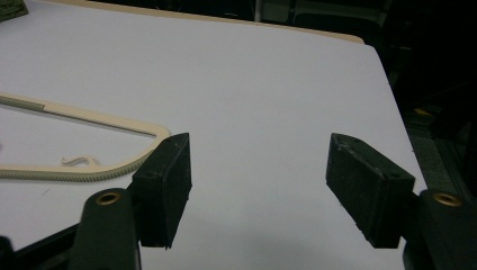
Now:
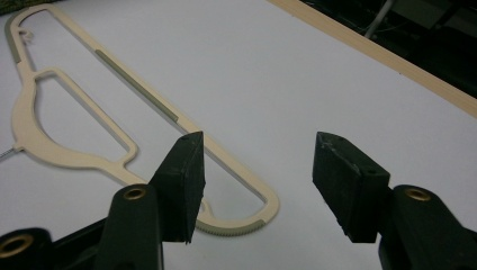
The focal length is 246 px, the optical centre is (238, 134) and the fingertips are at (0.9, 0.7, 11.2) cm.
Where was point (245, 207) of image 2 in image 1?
[134, 147]
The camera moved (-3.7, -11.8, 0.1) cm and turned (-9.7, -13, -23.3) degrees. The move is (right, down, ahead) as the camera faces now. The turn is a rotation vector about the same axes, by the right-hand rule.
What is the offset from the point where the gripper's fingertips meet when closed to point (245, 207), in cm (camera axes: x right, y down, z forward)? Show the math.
Match in image 1: (134, 147)
Lens distortion: small
Corrected for the turn = (134, 147) rotated by (9.7, 13, 23.3) degrees = (204, 77)
Shift in y = 77 - 207 = -130 px
Pixels from centre = 77 - 134 = -57 px
Depth = (focal length · move down - pixels from centre · move ahead) / shift = (246 · (-11.8) - (-57) · 0.1) / (-130) = (-2902.8 - (-5.7)) / (-130) = -2897.1 / (-130) = 22.3 cm
Right of the camera = (x - centre x) · depth / focal length = (245 - 238) · 22.3 / 246 = 0.6 cm
Down from the camera = (y - centre y) · depth / focal length = (207 - 134) · 22.3 / 246 = 6.6 cm
Offset = (right, down, depth) - fingertips = (0.6, 6.6, 22.3) - (0.9, 0.7, 11.2) = (-0.3, 5.9, 11.1) cm
Between the fingers? no
